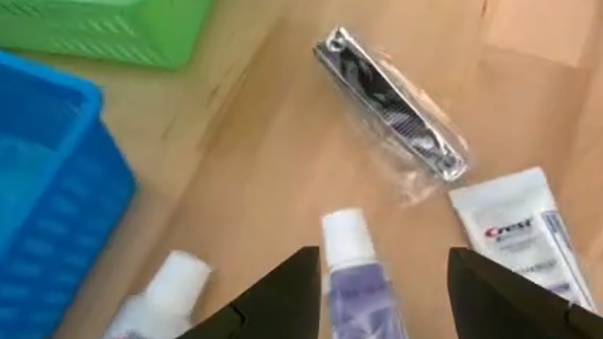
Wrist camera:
So how far away from us is pixel <13, 129> in this picture (mm)?
Answer:
Roughly 205 millimetres.
How far apart are pixel <68, 44> and pixel <302, 240> in real space, point to point (mm)?
Answer:
Roughly 133 millimetres.
How much distance separates the camera from pixel <302, 240> (mm)?
Answer:
Roughly 174 millimetres.
whats closer to the camera pixel <304, 98> or pixel <61, 263>
Answer:
Pixel <61, 263>.
Pixel <68, 44> or pixel <94, 246>: which one is nearer the camera?
Answer:
Pixel <94, 246>.
How far off is pixel <535, 37> from whoever took this picture (mm)?
Answer:
Roughly 192 millimetres.
